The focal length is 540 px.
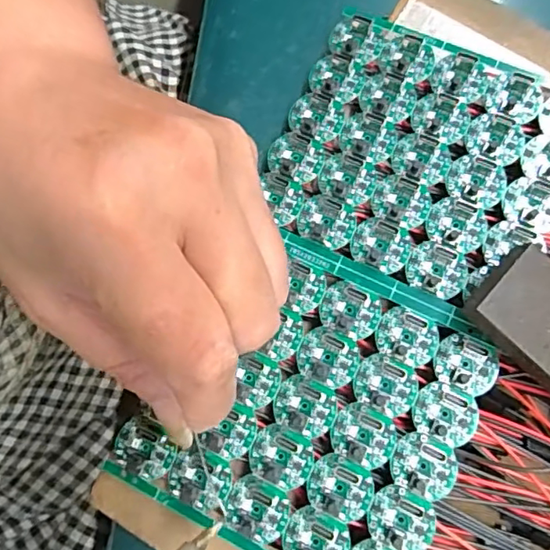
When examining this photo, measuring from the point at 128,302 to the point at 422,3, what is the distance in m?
0.186

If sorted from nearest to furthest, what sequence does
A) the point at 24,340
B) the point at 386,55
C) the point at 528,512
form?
the point at 528,512
the point at 386,55
the point at 24,340

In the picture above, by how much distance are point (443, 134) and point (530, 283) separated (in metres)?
0.068

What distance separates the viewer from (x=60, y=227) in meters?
0.123

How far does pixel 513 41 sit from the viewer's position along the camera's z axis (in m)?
0.224

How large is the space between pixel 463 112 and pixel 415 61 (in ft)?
0.093

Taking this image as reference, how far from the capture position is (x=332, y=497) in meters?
0.182

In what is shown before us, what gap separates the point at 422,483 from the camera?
0.590ft

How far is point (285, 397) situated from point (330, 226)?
2.52 inches

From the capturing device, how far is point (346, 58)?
0.213 metres

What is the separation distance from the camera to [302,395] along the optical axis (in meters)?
0.191

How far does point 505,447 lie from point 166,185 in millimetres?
144

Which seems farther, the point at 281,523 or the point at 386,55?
the point at 386,55

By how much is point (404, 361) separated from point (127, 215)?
112 mm

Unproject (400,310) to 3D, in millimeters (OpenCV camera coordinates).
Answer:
(45, 13, 193)

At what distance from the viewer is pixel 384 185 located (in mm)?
202

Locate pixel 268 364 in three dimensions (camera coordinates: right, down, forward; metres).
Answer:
(-0.002, 0.031, 0.194)

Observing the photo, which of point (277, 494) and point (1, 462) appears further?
point (1, 462)

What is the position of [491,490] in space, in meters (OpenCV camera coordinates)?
(0.073, 0.073, 0.183)

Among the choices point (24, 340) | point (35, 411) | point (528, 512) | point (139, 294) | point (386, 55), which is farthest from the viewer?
point (35, 411)

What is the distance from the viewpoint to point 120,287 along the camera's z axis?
0.125 m

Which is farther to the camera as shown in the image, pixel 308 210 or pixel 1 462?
pixel 1 462

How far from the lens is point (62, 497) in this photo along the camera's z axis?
0.311 metres
